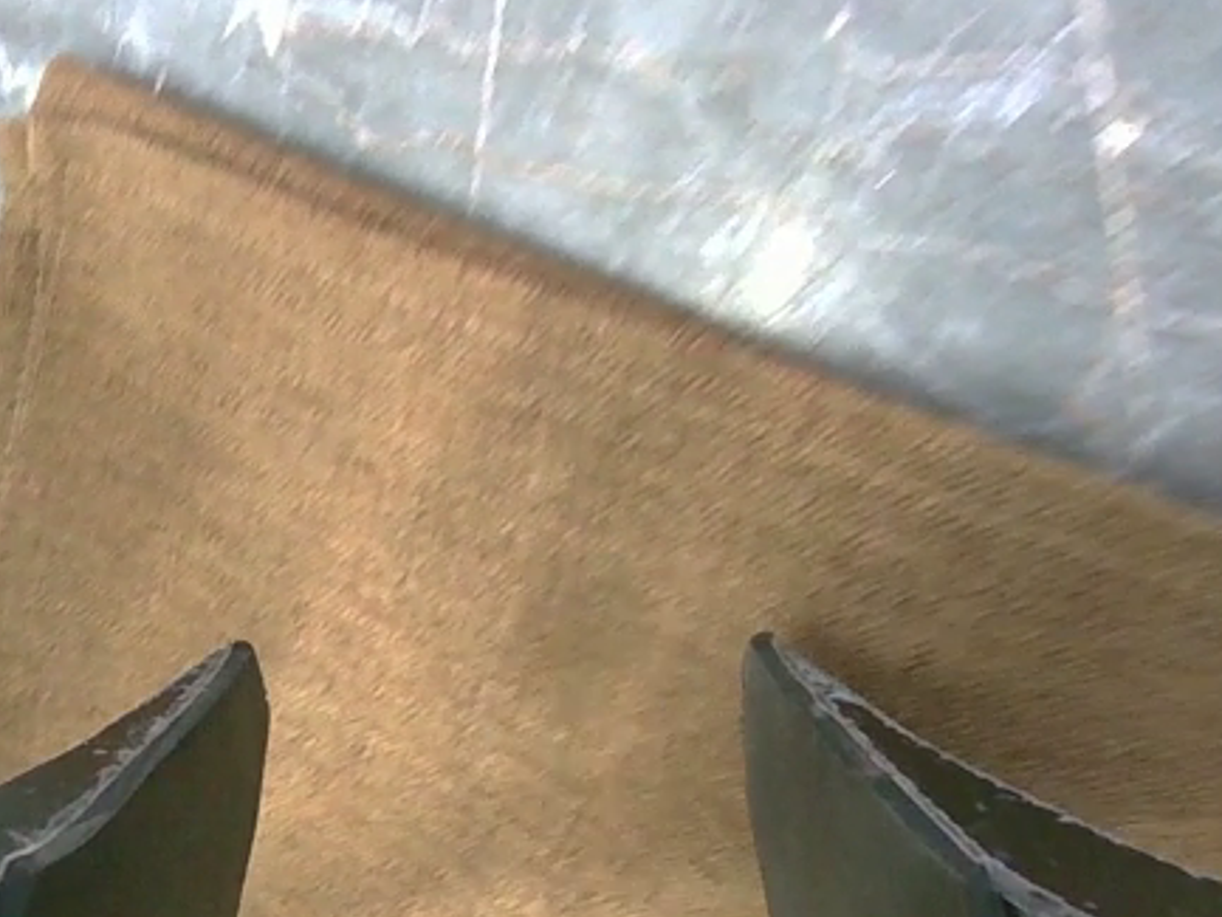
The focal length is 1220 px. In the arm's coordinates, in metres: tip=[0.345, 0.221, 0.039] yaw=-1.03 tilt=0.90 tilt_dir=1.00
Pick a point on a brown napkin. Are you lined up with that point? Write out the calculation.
Brown napkin: pixel (340, 438)
Spot straight below the gripper: (609, 629)
Gap right in the picture ≈ -0.047 m
Gap up in the picture ≈ 0.027 m
Picture right, in the arm's axes = (cos(yaw), sin(yaw)) = (cos(-1.03), sin(-1.03)) = (0.515, -0.857)
Picture up, in the arm's axes = (-sin(yaw), cos(yaw)) = (0.857, 0.515)
Move = gap right · picture right + gap up · picture up = -0.047 · (0.515, -0.857) + 0.027 · (0.857, 0.515) = (-0.001, 0.054) m
Goal = tip + move = (0.345, 0.221) + (-0.001, 0.054) = (0.344, 0.275) m
Length of the move = √((-0.001)² + 0.054²) = 0.054 m
Lined up (within 0.02 m)? 0.054 ≥ 0.02, so no
